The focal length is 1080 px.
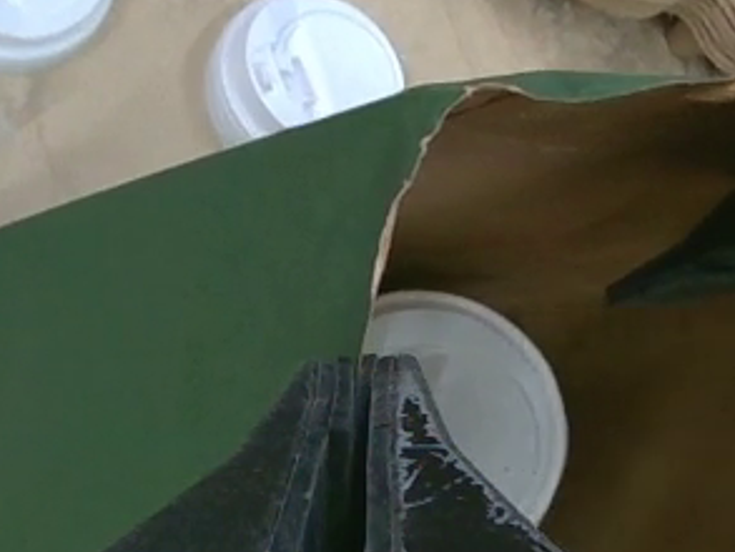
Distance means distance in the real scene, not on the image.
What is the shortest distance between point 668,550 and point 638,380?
0.173ft

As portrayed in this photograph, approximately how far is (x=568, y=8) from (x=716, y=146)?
0.34m

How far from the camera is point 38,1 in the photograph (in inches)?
16.47

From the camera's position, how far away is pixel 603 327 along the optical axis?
34.8 cm

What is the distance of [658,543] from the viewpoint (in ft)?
1.08

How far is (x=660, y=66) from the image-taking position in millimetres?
575

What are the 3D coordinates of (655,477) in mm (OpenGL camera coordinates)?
(90, -62, -336)

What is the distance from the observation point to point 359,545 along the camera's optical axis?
0.324ft

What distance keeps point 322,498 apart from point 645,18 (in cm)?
46.6

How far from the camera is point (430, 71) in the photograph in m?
0.51

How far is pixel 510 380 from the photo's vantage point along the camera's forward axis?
322 mm

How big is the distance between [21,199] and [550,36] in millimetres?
274

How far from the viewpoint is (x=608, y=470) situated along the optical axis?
0.35 metres

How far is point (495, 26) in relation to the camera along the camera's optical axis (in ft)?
1.75

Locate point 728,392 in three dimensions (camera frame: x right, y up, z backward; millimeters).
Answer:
(108, -35, -320)

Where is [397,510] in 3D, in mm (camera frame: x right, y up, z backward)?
(3, -19, -91)
